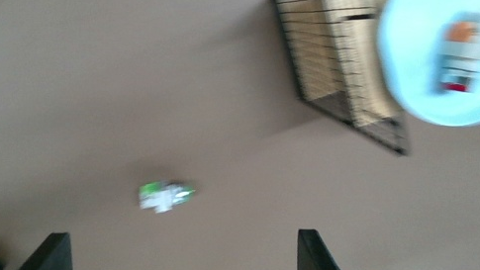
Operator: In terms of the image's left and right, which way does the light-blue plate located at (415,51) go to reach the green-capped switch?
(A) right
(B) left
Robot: B
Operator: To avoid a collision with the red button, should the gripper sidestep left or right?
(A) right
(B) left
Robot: B
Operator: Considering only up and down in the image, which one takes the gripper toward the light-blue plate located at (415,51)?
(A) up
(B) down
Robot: A
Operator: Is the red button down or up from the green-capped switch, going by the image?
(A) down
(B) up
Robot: B
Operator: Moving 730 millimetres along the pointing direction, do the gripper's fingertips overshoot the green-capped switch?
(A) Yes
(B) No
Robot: A
